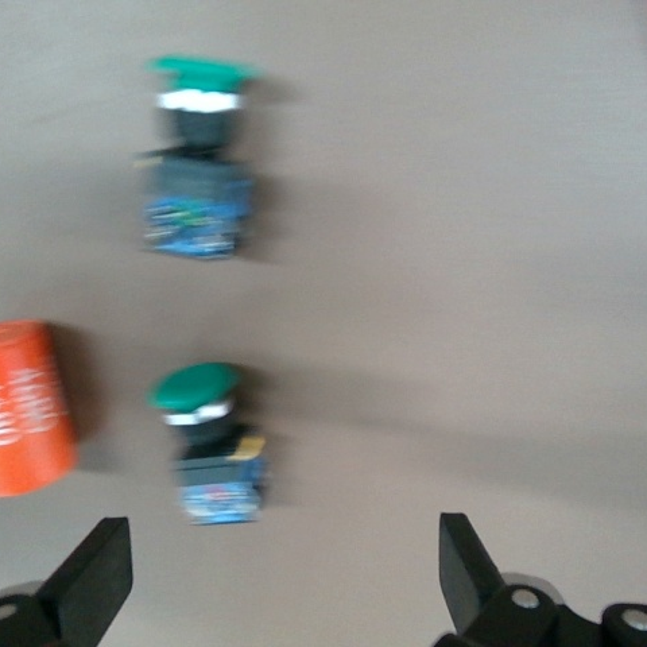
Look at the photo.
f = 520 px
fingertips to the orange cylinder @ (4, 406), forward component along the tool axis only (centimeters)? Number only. 9
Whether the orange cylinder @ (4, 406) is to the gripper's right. No
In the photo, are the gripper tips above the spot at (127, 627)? Yes
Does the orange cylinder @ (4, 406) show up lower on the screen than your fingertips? No
